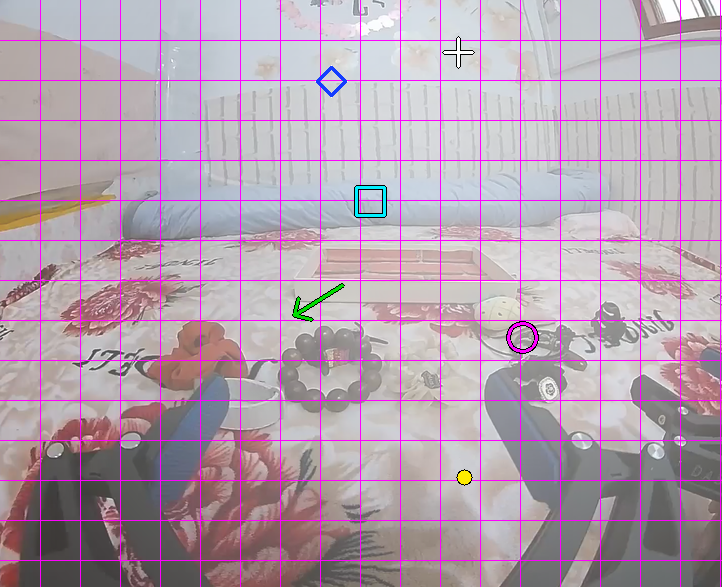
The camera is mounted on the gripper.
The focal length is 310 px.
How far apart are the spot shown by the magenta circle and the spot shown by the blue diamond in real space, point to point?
138.9 cm.
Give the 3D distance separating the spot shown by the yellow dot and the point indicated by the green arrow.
30.3 cm.
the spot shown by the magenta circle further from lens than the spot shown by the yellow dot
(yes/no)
Yes.
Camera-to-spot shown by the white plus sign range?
116.7 cm.
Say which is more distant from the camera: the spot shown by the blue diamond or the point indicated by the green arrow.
The spot shown by the blue diamond.
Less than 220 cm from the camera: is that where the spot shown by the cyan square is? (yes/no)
Yes.
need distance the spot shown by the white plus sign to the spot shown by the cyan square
103.0 cm.
